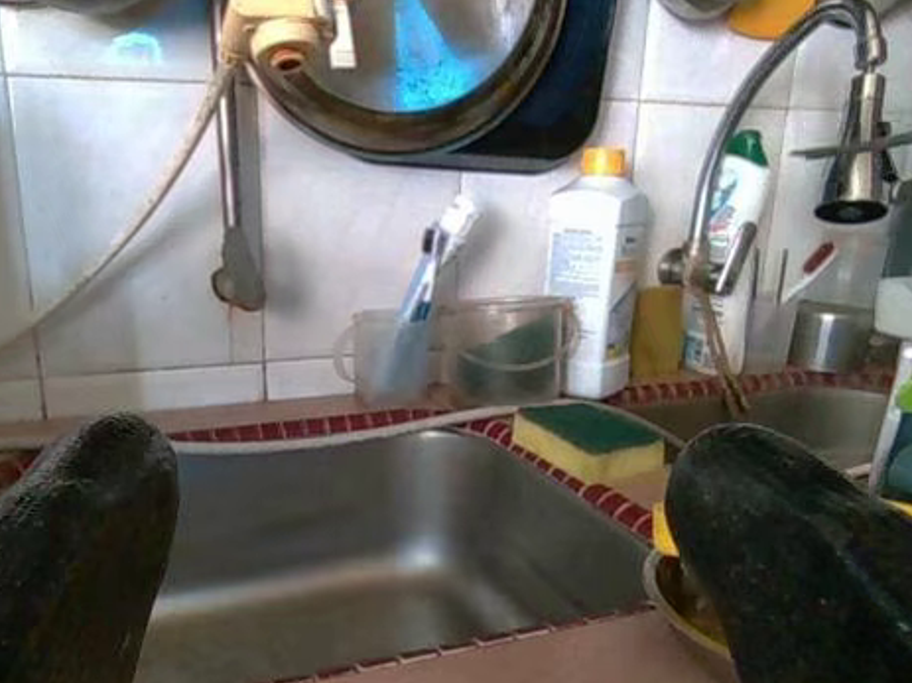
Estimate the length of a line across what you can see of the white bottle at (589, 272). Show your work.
Actual size ≈ 7.8 cm
Edges: (548, 271), (637, 275)
Size in the image = √((637 - 548)² + (275 - 271)²) = 89 px
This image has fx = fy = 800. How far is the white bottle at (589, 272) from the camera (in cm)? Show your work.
Depth = focal length × actual size / size in the image = 800 × 7.8 / 89 = 70.1 cm
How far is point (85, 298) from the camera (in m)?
0.650
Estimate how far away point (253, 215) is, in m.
0.676
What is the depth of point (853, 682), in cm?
6.8
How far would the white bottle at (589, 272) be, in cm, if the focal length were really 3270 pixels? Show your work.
Depth = focal length × actual size / size in the image = 3270 × 7.8 / 89 = 286.6 cm
